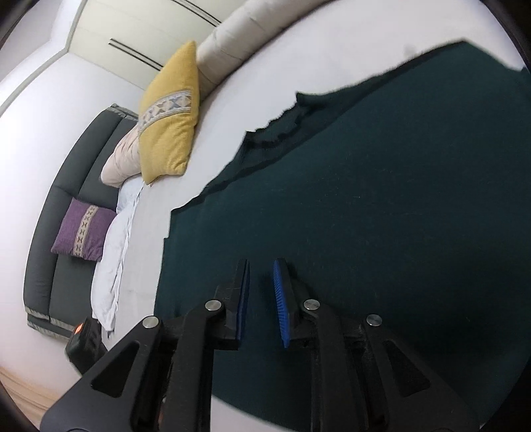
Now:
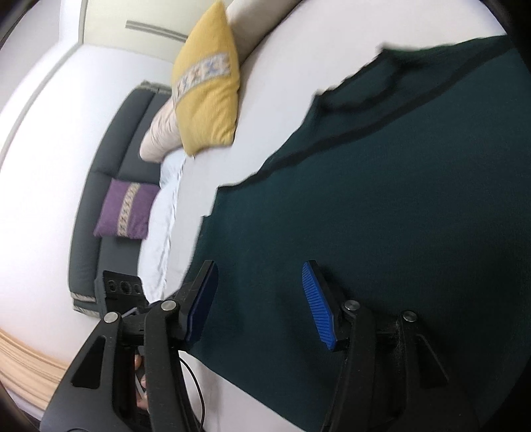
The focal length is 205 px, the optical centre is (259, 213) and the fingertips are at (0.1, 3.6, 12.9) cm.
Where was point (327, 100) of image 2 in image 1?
[252, 139]
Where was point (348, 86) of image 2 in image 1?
[271, 126]
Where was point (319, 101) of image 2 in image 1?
[247, 140]
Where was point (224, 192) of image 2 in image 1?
[175, 214]
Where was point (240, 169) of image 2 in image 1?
[187, 195]
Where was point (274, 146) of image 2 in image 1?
[213, 176]
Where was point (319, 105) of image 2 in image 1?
[246, 143]
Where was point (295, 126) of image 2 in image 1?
[229, 161]
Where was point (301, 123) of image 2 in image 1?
[233, 157]
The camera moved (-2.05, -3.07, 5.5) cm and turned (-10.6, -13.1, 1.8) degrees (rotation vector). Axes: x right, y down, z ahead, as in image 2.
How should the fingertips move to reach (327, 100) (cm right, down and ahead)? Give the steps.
In image 1: (252, 139)
Lens distortion: too large to triangulate
Depth ≈ 16.1 cm
Right of the camera ≈ 6.3 cm
Down from the camera ≈ -10.4 cm
Offset = (right, down, depth) - fingertips = (6.3, -10.4, 16.1) - (0.1, 3.6, 12.9) = (6.2, -14.0, 3.2) cm
Between the fingers? no
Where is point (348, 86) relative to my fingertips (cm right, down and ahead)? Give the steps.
In image 1: (271, 126)
Lens distortion: too large to triangulate
Depth ≈ 13.9 cm
Right of the camera ≈ 7.7 cm
Down from the camera ≈ -11.0 cm
Offset = (right, down, depth) - fingertips = (7.7, -11.0, 13.9) - (0.1, 3.6, 12.9) = (7.6, -14.6, 1.0) cm
Between the fingers? no
